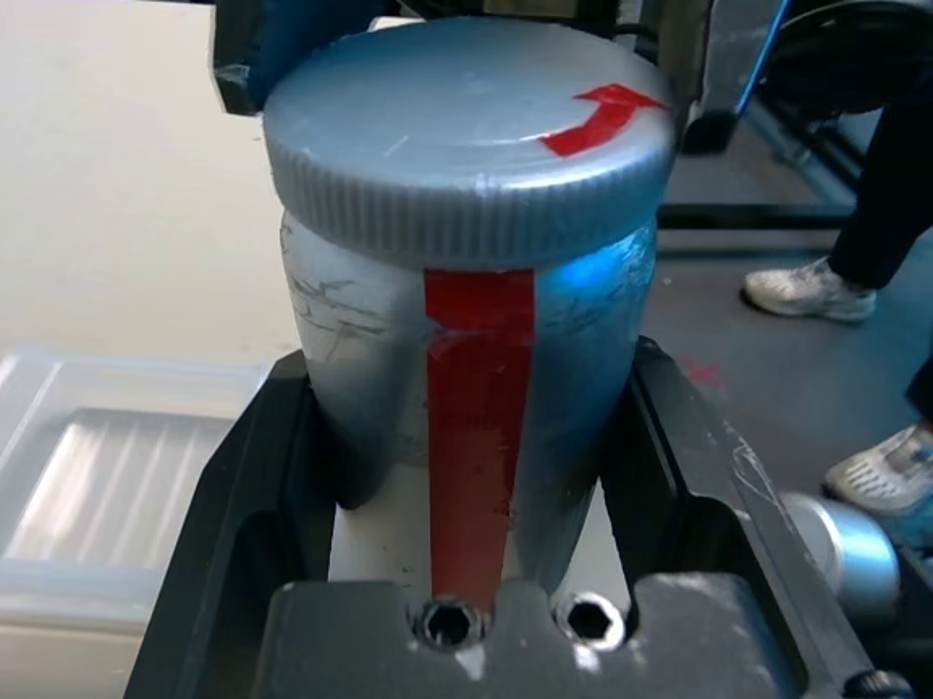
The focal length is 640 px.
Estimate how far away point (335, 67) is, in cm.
8.5
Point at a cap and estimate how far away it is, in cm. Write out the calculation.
Location: (468, 141)
Opposite edges: (267, 143), (673, 143)
Size in pixels = 673 - 267 = 406 px
True size ≈ 4.5 cm
Distance from the camera = focal length · true size / size in pixels = 640 · 4.5 / 406 = 7.1 cm
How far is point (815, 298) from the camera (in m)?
1.429
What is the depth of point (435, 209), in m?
0.064
